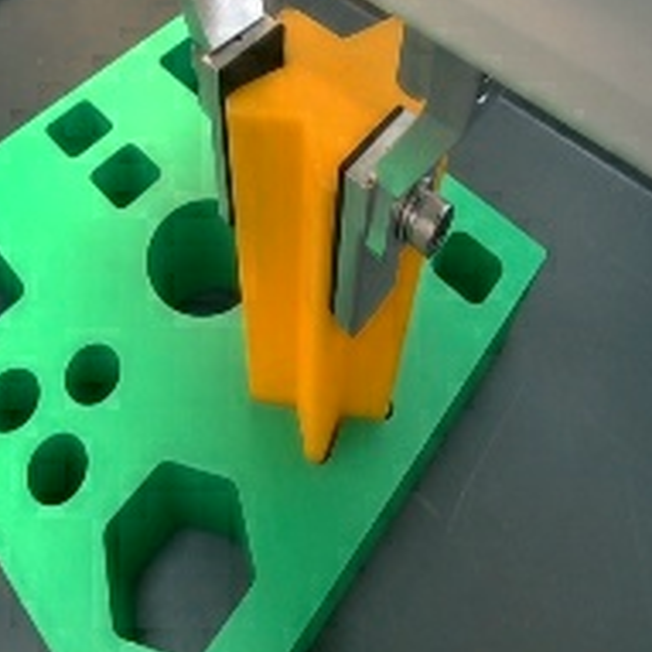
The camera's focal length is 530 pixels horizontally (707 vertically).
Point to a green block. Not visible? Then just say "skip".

x=305, y=541

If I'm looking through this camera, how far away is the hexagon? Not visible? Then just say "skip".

227 millimetres

